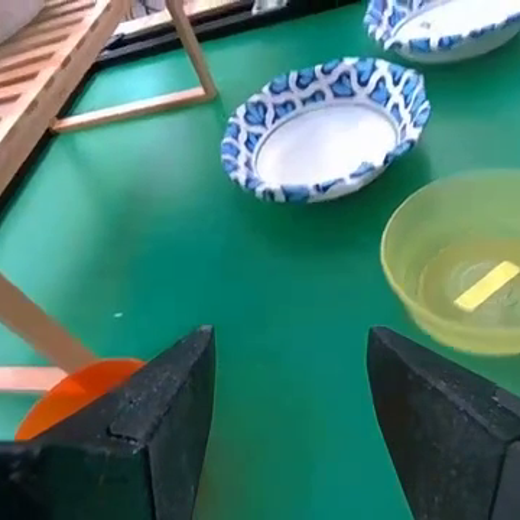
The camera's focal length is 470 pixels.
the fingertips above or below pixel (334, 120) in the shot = below
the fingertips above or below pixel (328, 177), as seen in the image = below
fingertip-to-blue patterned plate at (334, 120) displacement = 0.073 meters right; 0.034 meters up; 0.389 meters forward
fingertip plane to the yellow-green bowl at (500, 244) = 0.201 meters
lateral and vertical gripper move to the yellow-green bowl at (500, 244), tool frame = 0.157 meters right; 0.037 meters down
